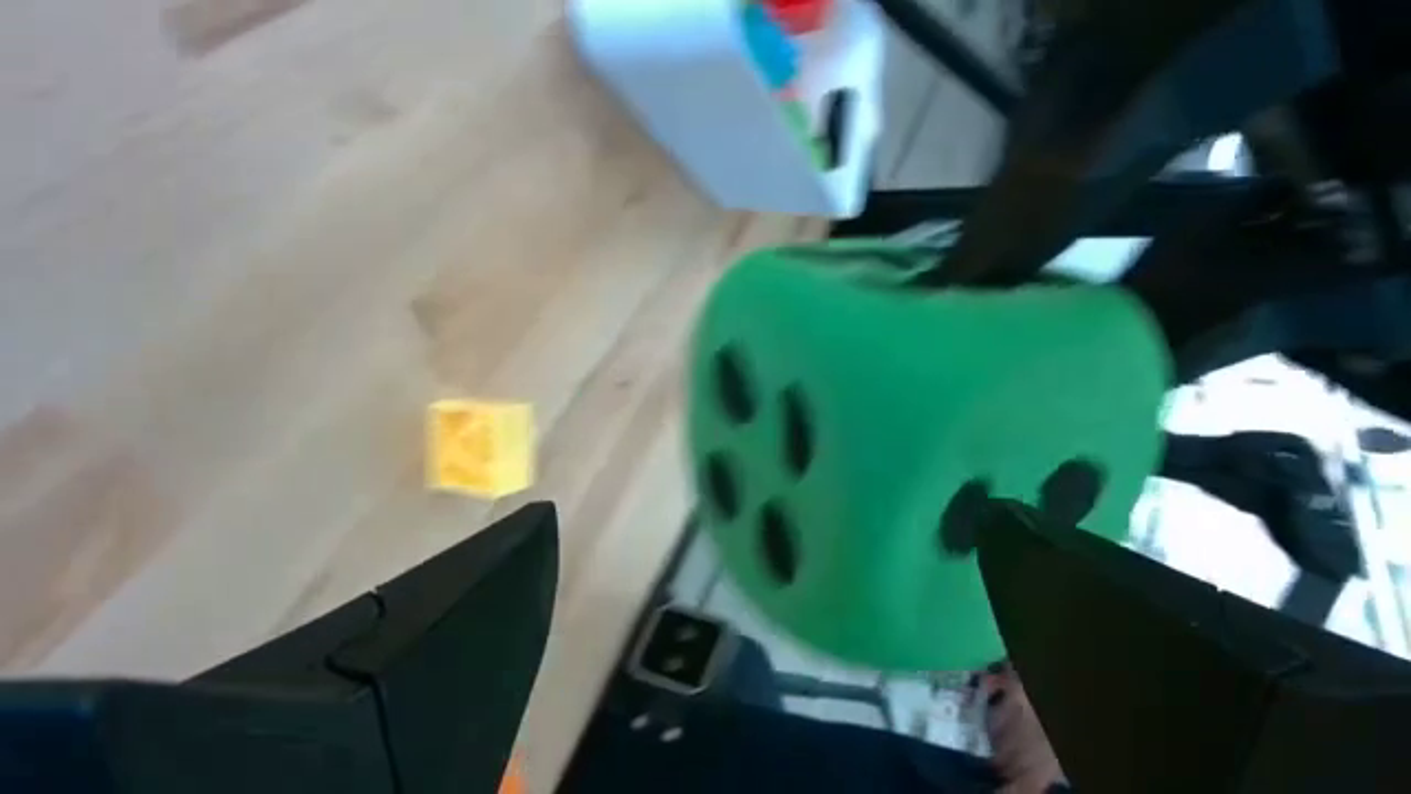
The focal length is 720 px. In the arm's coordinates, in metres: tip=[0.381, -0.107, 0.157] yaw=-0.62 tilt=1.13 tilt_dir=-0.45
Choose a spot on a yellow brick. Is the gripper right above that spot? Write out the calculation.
Yellow brick: at (477, 431)
Spot straight below the gripper: (161, 426)
Offset right in the picture: about 0.089 m
Offset up in the picture: about -0.018 m
Picture right, in the arm's axes = (cos(yaw), sin(yaw)) = (cos(-0.62), sin(-0.62)) = (0.814, -0.581)
Picture up, in the arm's axes = (-sin(yaw), cos(yaw)) = (0.581, 0.814)
Move = offset right * picture right + offset up * picture up = 0.089 * (0.814, -0.581) + (-0.018) * (0.581, 0.814) = (0.062, -0.066) m
Target = tip + move = (0.381, -0.107) + (0.062, -0.066) = (0.443, -0.173) m
Distance to move = sqrt(0.062^2 + (-0.066)^2) = 0.091 m
Lined up (within 0.02 m)? 0.091 >= 0.02, so no
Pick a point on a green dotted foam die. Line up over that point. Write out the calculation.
Green dotted foam die: at (894, 400)
Spot straight below the gripper: (161, 426)
Offset right in the picture: about 0.019 m
Offset up in the picture: about 0.018 m
Picture right, in the arm's axes = (cos(yaw), sin(yaw)) = (cos(-0.62), sin(-0.62)) = (0.814, -0.581)
Picture up, in the arm's axes = (-sin(yaw), cos(yaw)) = (0.581, 0.814)
Move = offset right * picture right + offset up * picture up = 0.019 * (0.814, -0.581) + 0.018 * (0.581, 0.814) = (0.026, 0.004) m
Target = tip + move = (0.381, -0.107) + (0.026, 0.004) = (0.407, -0.103) m
Distance to move = sqrt(0.026^2 + 0.004^2) = 0.026 m
Lined up before the move (within 0.02 m)? 0.026 >= 0.02, so no
